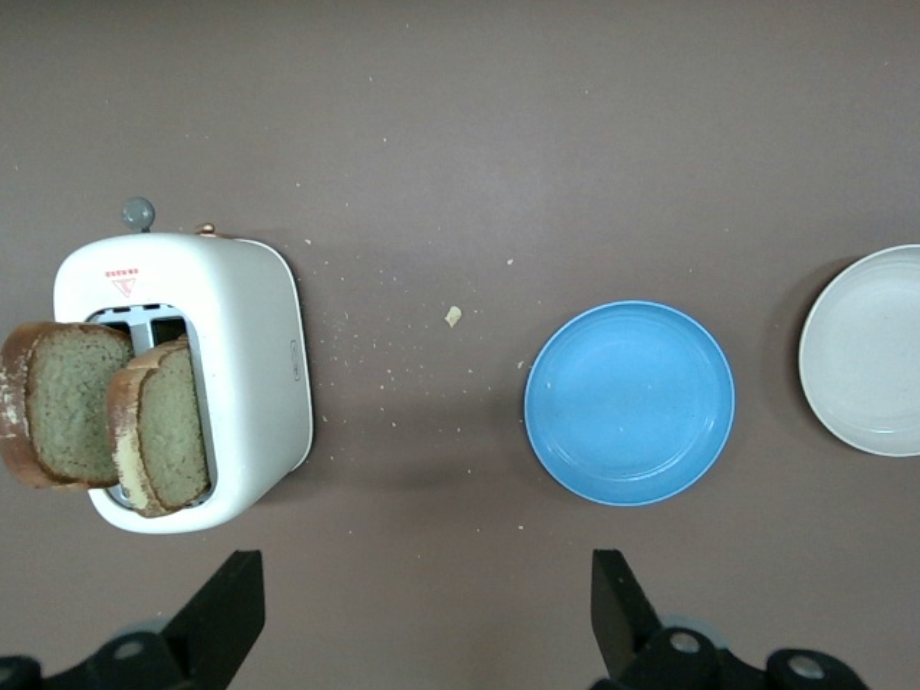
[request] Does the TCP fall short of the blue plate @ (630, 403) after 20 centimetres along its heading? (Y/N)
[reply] Y.
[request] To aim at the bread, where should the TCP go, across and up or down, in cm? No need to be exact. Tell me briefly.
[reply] Adjust 24 centimetres to the left and 1 centimetre up.
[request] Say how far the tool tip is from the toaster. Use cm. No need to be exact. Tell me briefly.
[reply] 30 centimetres away.
